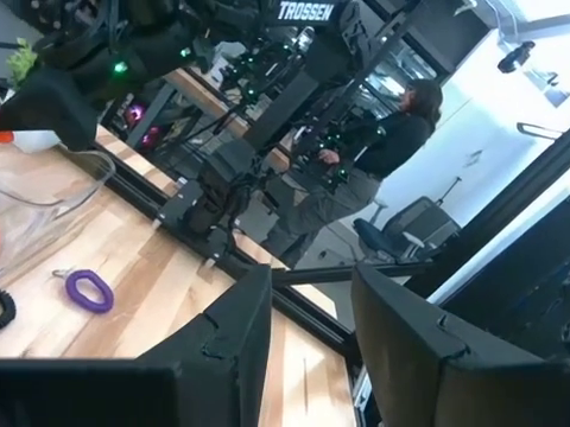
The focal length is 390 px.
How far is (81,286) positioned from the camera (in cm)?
42.5

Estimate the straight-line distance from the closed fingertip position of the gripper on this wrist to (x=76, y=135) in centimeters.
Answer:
28.4

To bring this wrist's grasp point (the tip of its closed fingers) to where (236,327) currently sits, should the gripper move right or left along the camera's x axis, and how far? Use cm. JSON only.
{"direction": "left", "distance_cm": 1.7}

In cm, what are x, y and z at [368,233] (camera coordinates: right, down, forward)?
(79.1, 18.7, 365.9)

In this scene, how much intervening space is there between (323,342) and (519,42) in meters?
4.326

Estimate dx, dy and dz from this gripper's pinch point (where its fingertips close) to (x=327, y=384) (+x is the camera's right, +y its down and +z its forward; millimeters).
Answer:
(59, 254, 501)

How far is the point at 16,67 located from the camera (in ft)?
1.626

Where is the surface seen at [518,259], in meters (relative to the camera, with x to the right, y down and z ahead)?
(1.552, 0.305, 2.560)

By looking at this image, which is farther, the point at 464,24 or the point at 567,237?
the point at 464,24

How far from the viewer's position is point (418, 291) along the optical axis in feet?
2.149

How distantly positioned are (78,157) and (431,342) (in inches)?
26.38

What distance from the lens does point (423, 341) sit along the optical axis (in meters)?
0.066

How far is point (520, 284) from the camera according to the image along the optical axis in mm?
2393

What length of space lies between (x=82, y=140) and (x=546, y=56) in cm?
461.1

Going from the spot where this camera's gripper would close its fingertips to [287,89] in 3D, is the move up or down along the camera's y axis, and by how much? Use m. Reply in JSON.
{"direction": "up", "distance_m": 0.206}

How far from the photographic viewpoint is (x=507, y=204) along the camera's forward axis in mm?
601

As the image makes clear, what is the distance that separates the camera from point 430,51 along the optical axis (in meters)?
4.185

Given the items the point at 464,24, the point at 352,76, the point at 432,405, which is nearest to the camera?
the point at 432,405

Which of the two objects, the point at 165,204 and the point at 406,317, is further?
the point at 165,204

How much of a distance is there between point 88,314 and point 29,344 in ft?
0.234

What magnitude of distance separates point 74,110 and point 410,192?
4197 mm

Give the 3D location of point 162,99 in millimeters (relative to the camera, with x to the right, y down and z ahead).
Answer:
(-630, -587, 1962)

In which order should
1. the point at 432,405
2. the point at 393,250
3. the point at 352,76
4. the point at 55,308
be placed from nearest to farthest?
1. the point at 432,405
2. the point at 55,308
3. the point at 352,76
4. the point at 393,250

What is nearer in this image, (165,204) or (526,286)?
(165,204)

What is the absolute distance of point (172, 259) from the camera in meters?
0.590

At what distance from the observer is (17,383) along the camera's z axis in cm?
3.5

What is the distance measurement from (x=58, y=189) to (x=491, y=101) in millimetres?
4341
